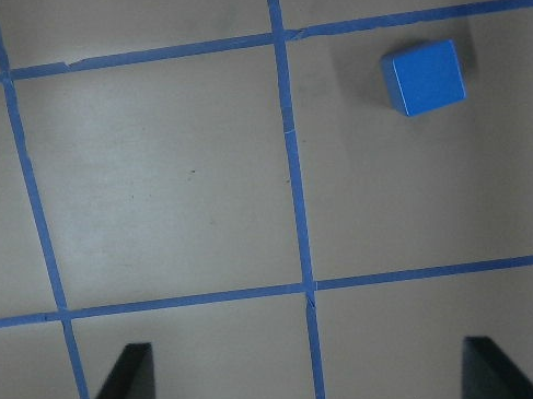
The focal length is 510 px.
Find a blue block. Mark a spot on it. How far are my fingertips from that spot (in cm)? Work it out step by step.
Where the fingertips would meet: pixel (305, 355), depth ≈ 16.0 cm
Blue block: pixel (421, 74), depth ≈ 39.9 cm
Ahead = object depth - fingertip depth = 39.9 - 16.0 = 23.9 cm
Right of the fingertips ≈ 10.8 cm
Down from the fingertips ≈ -13.1 cm
Total distance = √(ahead² + right² + down²) = √(23.9² + 10.8² + (-13.1)²) = 29.3 cm
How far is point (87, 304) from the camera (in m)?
0.504
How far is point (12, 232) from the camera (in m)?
0.487
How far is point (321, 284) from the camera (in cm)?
49.6
